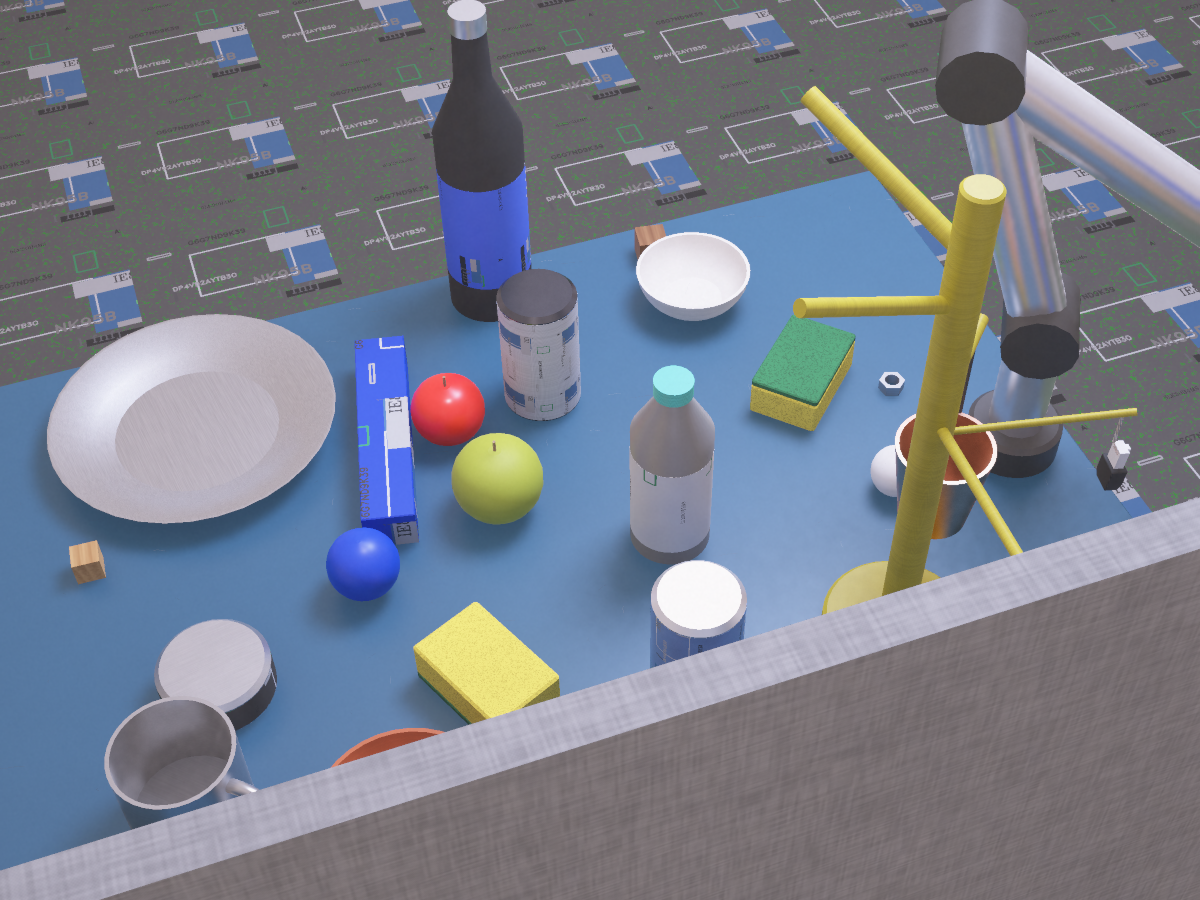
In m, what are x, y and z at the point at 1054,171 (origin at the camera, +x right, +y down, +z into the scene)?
(0.815, -0.500, 2.904)

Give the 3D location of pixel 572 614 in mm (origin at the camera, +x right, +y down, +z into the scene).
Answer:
(-21, 127, 1250)

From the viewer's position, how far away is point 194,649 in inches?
46.91

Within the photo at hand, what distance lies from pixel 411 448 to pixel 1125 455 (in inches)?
22.53

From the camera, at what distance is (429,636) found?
3.911ft

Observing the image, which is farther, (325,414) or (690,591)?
(325,414)

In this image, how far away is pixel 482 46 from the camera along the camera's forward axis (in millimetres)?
1284

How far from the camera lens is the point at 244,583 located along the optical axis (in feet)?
4.184

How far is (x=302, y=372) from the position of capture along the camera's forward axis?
1406mm

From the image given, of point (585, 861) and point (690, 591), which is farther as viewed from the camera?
point (690, 591)

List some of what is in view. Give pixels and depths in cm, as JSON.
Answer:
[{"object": "cube", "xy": [87, 562], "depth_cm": 126.4}, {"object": "ball", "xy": [363, 564], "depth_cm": 122.2}]

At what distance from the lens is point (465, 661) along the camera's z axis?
3.861ft

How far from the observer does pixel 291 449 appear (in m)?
1.353

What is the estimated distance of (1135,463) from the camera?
244.0 cm

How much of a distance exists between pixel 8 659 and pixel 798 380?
2.188ft

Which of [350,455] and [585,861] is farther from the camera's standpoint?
[350,455]

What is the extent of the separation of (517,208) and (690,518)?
0.330m

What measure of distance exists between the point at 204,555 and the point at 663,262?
49.6 cm
